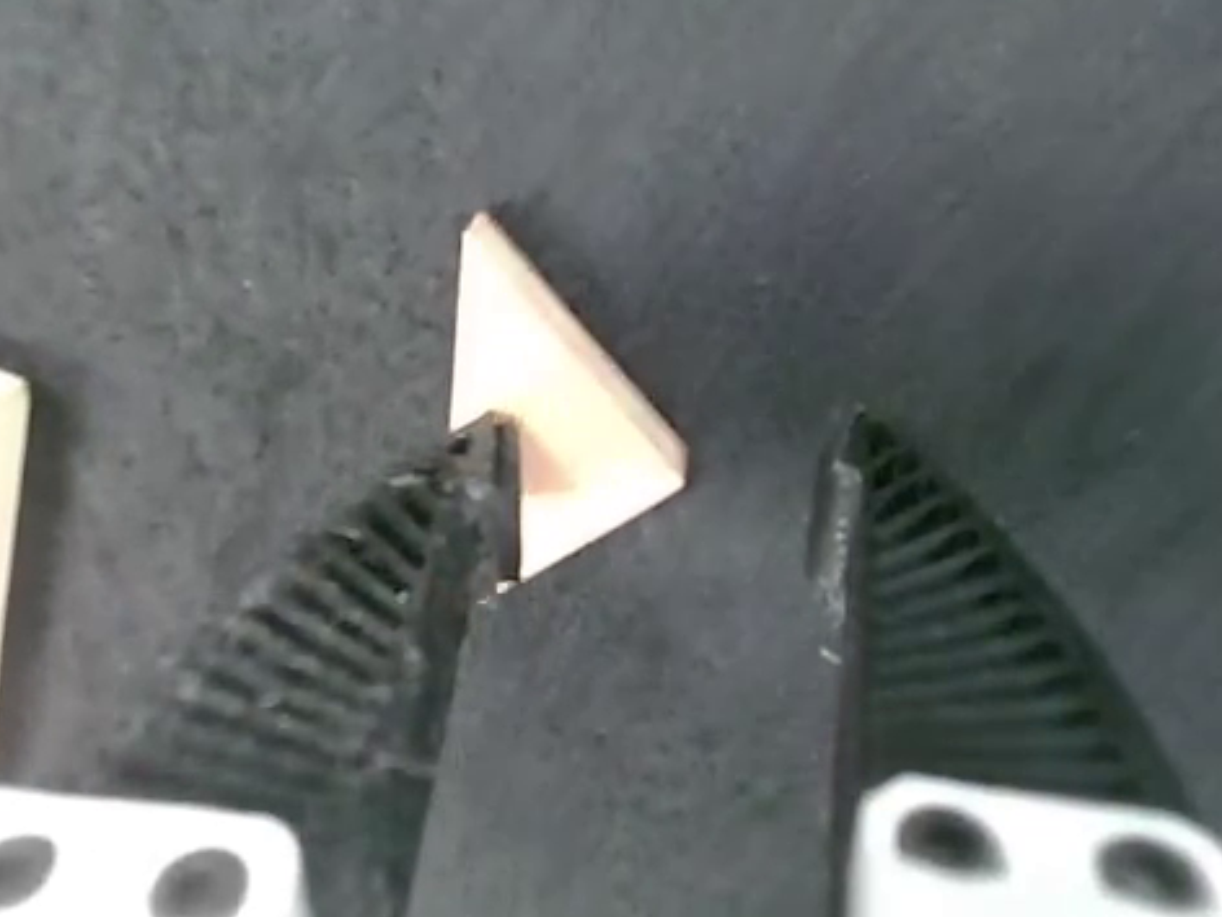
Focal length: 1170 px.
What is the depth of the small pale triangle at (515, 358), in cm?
12.5
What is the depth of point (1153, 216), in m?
0.115
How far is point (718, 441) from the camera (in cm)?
12.7
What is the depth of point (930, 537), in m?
0.105
